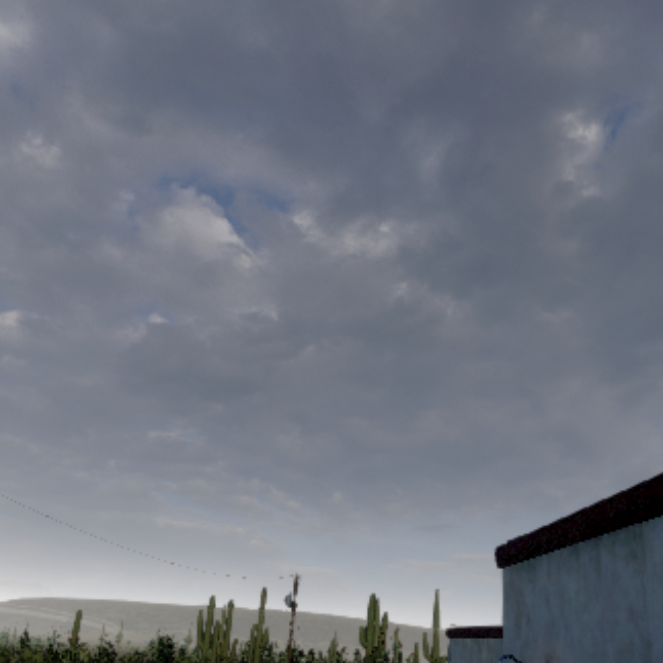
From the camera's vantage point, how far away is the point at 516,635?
7.40 meters

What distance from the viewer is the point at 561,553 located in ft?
20.9

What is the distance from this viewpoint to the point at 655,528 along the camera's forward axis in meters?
4.65

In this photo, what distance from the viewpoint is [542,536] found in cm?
671

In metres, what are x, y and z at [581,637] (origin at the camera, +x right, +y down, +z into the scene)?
(2.29, 2.83, 5.62)

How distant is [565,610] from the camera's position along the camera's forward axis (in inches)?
239

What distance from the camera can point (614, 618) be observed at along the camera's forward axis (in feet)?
16.6

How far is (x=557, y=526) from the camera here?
6.35m

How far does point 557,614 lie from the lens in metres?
6.25

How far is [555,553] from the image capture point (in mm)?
6528
